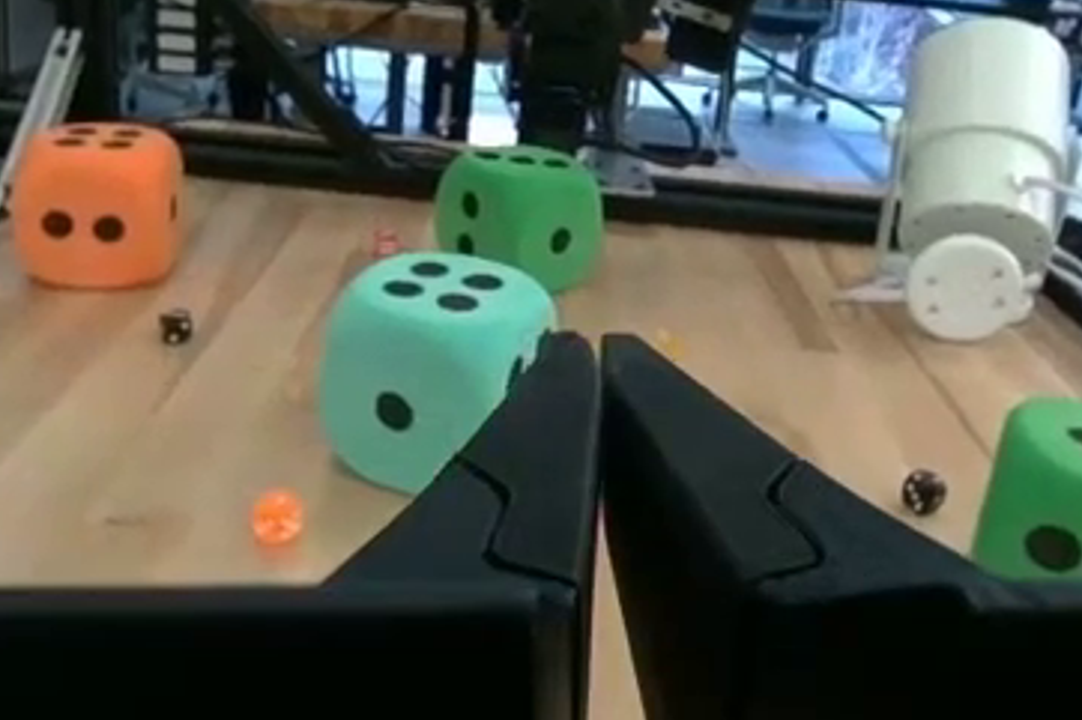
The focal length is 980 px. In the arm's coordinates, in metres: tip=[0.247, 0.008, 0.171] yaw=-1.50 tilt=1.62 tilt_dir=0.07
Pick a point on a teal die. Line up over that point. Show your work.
Teal die: pixel (434, 371)
Spot straight below the gripper: below the image
Offset right in the image ≈ -0.038 m
Offset up in the image ≈ 0.244 m
Image right, in the arm's axes = (cos(yaw), sin(yaw)) = (cos(-1.50), sin(-1.50)) = (0.071, -0.997)
Image up, in the arm's axes = (-sin(yaw), cos(yaw)) = (0.997, 0.071)
Move = offset right × image right + offset up × image up = -0.038 × (0.071, -0.997) + 0.244 × (0.997, 0.071) = (0.241, 0.055) m
Target = tip + move = (0.247, 0.008) + (0.241, 0.055) = (0.488, 0.063) m
Length of the move = √(0.241² + 0.055²) = 0.247 m
Lined up already (within 0.02 m)? 0.247 ≥ 0.02, so no
